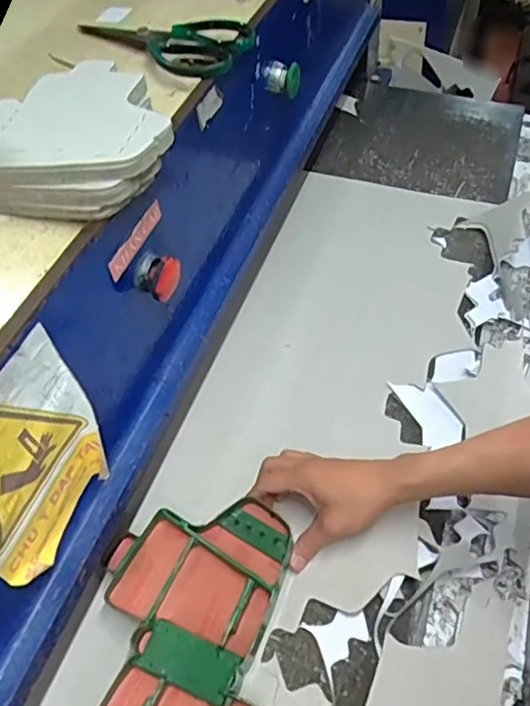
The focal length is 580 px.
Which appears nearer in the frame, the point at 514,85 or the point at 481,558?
the point at 481,558

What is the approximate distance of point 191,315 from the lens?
1.989 feet

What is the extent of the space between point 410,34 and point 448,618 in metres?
1.55

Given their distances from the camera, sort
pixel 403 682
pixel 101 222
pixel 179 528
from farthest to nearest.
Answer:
1. pixel 179 528
2. pixel 403 682
3. pixel 101 222

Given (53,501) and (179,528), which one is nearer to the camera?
(53,501)

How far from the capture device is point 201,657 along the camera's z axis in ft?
1.72

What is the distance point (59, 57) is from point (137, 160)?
279mm

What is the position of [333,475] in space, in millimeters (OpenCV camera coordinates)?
(66, 118, 569)

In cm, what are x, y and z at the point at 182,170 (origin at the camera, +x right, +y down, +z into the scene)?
(-7.2, -15.9, 50.2)

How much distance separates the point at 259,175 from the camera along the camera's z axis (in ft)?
2.29

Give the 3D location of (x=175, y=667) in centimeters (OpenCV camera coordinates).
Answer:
(-7.7, 27.2, 52.3)

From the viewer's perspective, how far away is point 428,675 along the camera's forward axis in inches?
20.75

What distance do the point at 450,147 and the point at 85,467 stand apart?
780 millimetres

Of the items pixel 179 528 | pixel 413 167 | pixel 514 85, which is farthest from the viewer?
pixel 514 85

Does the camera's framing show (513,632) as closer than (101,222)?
No

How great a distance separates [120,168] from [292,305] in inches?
17.04

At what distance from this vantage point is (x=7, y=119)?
448 mm

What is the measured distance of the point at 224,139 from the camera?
22.82 inches

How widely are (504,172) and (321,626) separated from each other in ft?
2.42

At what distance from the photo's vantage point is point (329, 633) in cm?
54.9

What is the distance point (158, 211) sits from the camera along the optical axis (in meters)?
0.48

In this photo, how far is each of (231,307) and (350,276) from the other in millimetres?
243

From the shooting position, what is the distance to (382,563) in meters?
0.57
